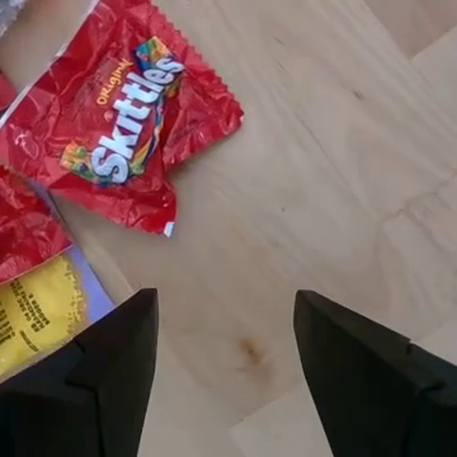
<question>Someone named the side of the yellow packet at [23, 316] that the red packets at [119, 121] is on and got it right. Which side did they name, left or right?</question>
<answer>right</answer>
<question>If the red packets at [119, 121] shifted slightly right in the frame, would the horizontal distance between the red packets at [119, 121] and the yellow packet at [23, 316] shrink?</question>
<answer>no</answer>
